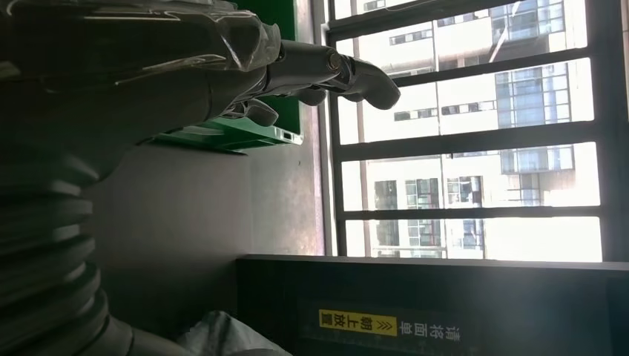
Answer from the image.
[request] Please verify whether the lens is less than 80 centimetres from the spot at pixel (x=486, y=311).
[reply] Yes
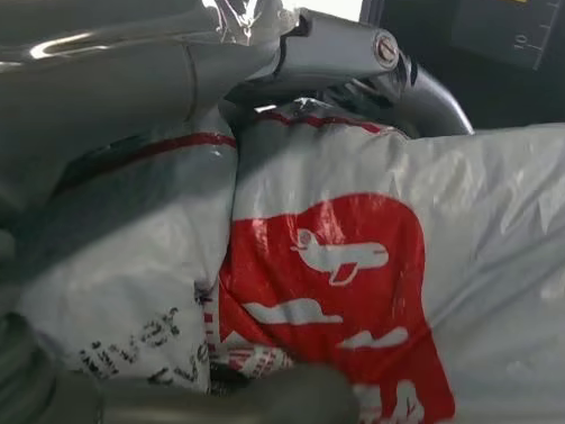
[request] Please verify whether the lens is less than 50 centimetres from the spot at pixel (x=508, y=8).
[reply] Yes
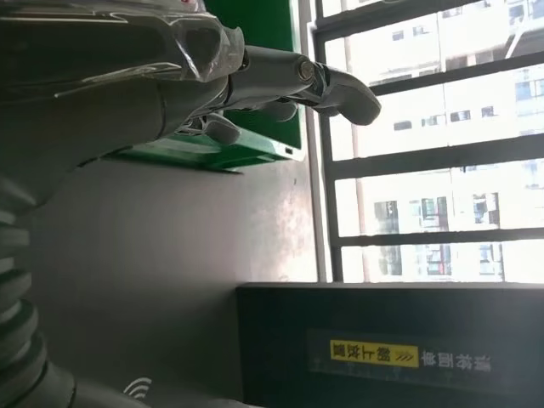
[request] Please verify whether the lens is less than 100 centimetres from the spot at pixel (x=286, y=298).
[reply] Yes
